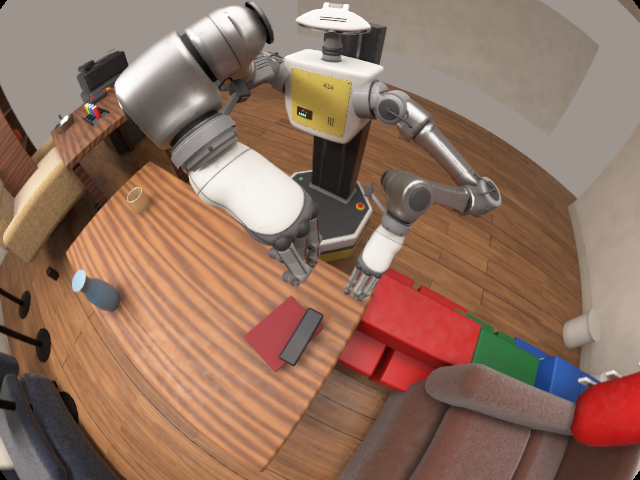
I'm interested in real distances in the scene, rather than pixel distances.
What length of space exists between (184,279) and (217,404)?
486mm

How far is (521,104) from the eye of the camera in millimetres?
3243

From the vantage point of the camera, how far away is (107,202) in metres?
1.00

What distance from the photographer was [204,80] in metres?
0.14

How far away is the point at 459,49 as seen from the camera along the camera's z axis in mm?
3223

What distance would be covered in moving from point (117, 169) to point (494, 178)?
3964 mm

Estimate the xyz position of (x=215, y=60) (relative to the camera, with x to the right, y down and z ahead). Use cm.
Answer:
(-8.1, -14.0, 13.5)

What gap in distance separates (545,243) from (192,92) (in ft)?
9.07

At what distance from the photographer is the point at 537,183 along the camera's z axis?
2.10 meters

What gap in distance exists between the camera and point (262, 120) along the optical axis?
7.062ft

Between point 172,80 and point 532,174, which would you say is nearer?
point 172,80

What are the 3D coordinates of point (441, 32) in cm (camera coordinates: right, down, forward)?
(252.8, -431.8, 313.3)

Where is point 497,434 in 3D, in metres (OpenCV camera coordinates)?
(0.675, 0.739, 0.500)

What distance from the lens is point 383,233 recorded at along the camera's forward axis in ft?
1.58

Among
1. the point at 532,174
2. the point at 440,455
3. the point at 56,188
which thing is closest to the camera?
the point at 440,455

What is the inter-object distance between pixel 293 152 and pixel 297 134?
0.909 feet

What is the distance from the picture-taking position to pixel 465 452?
482 mm

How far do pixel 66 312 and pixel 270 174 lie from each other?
2163mm

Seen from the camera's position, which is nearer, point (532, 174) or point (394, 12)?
point (532, 174)

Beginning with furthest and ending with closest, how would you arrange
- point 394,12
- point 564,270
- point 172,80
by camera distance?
1. point 394,12
2. point 564,270
3. point 172,80

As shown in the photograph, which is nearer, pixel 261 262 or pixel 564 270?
pixel 261 262

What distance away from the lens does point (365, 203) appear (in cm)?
131.6

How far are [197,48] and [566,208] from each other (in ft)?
12.83
